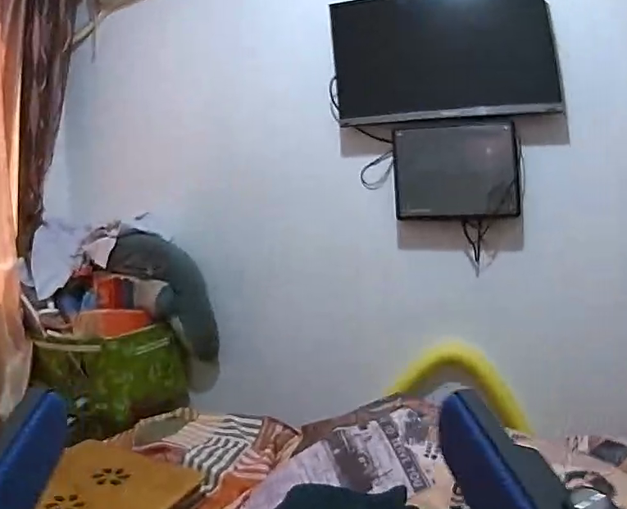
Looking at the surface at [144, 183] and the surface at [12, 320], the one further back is the surface at [144, 183].
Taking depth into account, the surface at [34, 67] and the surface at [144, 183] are 0.77 m apart.
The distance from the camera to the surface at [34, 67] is 1.92 m.
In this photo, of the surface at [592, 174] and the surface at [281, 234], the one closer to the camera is the surface at [592, 174].
